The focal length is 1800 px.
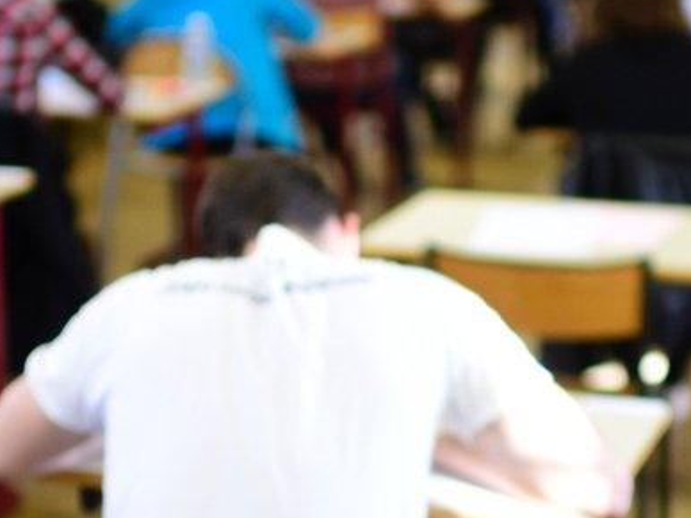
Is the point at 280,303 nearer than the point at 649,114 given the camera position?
Yes

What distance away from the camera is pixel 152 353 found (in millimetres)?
1997

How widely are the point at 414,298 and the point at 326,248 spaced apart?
336 millimetres

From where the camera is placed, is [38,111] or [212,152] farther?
[212,152]

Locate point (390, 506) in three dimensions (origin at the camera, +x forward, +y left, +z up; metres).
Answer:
(1.97, -0.05, -0.27)

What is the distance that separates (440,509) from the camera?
2287 millimetres

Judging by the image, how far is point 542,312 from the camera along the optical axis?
3.09 meters

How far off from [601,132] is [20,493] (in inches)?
62.1

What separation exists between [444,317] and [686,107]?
2.15m

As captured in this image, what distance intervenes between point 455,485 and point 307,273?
453 millimetres

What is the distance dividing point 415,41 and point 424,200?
3.88 meters

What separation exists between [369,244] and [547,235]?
0.35 metres

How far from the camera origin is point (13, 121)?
470 centimetres

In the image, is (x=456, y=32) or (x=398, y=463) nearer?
(x=398, y=463)

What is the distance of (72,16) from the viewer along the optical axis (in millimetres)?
7513

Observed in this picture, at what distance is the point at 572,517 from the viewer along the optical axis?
2.26 m

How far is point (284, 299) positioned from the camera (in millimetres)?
2002

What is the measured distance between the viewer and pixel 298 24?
5.99 metres

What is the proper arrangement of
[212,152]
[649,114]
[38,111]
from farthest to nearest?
[212,152], [38,111], [649,114]

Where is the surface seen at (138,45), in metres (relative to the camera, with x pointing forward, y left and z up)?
(5.80, 0.66, 0.68)

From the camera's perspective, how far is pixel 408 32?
7.69m

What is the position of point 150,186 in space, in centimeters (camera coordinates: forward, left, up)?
(764, 82, 31)

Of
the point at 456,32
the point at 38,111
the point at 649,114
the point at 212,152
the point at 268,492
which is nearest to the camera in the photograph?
the point at 268,492
